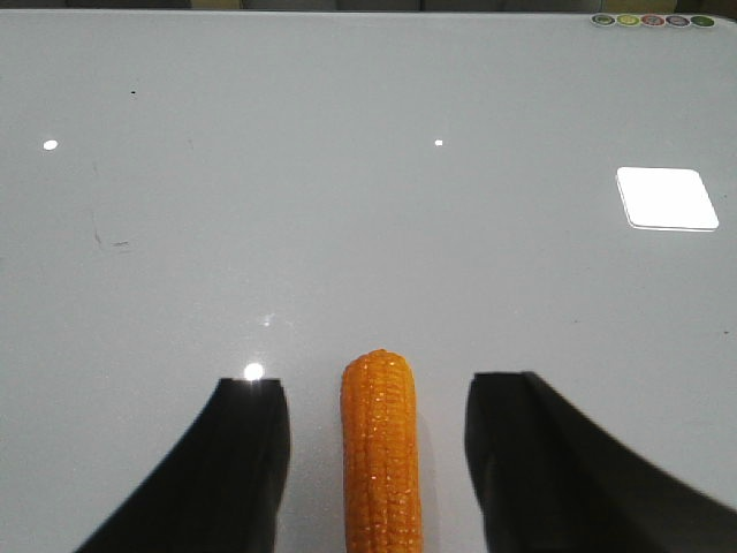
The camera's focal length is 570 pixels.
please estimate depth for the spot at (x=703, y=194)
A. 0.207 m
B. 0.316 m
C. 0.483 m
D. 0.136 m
C.
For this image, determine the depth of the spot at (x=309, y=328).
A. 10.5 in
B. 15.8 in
B.
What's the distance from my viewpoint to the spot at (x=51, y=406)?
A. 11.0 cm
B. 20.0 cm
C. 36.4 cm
C.
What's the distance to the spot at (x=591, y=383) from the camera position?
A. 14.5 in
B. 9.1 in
A.
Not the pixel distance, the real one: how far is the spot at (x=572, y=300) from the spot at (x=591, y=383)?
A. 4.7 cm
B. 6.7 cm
B.
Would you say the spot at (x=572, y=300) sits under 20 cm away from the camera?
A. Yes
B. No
B.
